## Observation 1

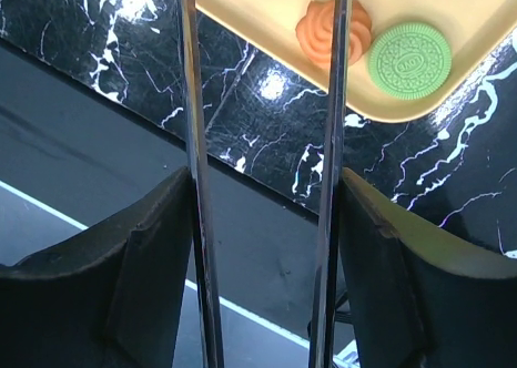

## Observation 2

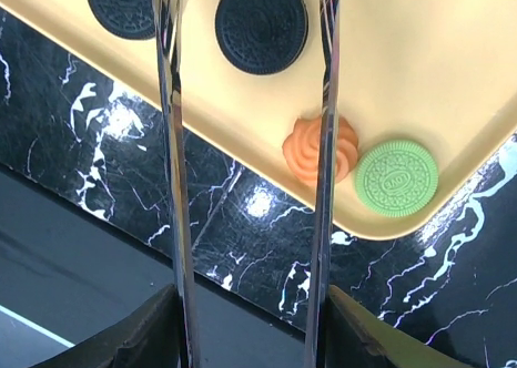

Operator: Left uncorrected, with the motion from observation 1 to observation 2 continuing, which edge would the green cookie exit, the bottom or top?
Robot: bottom
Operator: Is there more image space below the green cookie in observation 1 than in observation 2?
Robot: yes
